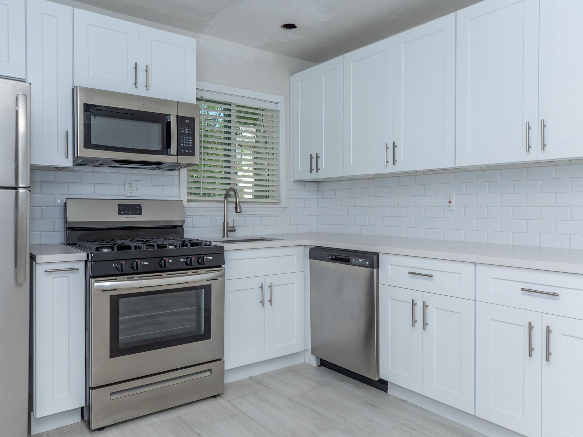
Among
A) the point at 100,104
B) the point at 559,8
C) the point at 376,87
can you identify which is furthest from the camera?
the point at 376,87

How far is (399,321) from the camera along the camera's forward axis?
8.35 feet

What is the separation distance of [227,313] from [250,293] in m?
0.21

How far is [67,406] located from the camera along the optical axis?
7.26 ft

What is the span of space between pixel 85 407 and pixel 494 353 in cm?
217

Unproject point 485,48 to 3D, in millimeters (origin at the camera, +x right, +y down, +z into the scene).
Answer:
(1094, -958, 2387)

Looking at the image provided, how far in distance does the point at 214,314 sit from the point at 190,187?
45.1 inches

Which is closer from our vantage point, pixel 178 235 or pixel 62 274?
pixel 62 274

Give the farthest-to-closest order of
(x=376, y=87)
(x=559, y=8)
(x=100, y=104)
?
1. (x=376, y=87)
2. (x=100, y=104)
3. (x=559, y=8)

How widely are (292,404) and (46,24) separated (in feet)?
8.64

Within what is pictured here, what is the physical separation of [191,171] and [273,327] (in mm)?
1360

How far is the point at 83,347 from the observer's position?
226cm

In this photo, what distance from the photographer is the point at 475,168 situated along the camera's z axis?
2.61 meters

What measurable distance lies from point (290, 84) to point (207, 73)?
32.2 inches

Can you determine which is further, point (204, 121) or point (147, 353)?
point (204, 121)

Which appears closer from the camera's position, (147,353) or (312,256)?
(147,353)

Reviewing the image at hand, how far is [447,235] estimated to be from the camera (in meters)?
2.98

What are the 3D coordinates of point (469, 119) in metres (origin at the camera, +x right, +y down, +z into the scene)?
(1.04, -0.58, 2.48)

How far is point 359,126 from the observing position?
125 inches

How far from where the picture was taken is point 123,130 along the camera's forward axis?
2618 millimetres

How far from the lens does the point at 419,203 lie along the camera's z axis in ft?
10.4

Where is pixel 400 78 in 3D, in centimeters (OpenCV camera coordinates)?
(74, -95, 287)

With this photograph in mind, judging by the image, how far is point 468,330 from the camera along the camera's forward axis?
2196mm
